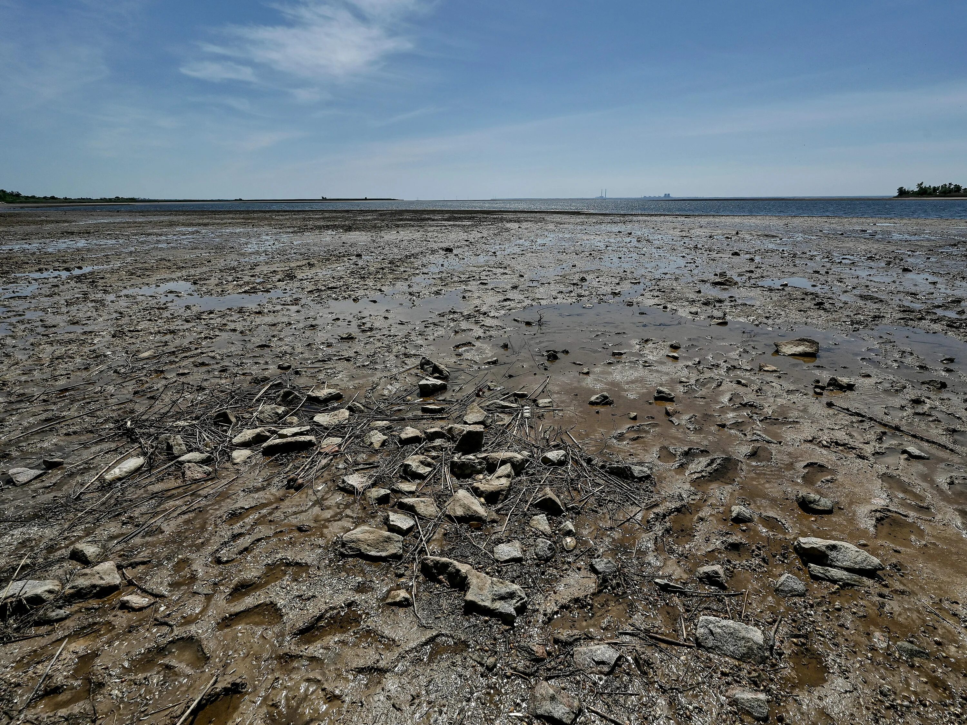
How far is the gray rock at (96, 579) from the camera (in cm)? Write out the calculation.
Edges: (64, 593), (119, 574)
Real size ≈ 37.7 cm
Size in the image = sqrt((119 - 64)^2 + (593 - 574)^2) = 58 px
Focal length ≈ 430 px
Depth = focal length * real size / size in the image = 430 * 37.7 / 58 = 279.5 cm
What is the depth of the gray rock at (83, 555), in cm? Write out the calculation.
Edges: (68, 553), (102, 553)
Real size ≈ 23.9 cm
Size in the image = 102 - 68 = 34 px
Depth = focal length * real size / size in the image = 430 * 23.9 / 34 = 302.3 cm
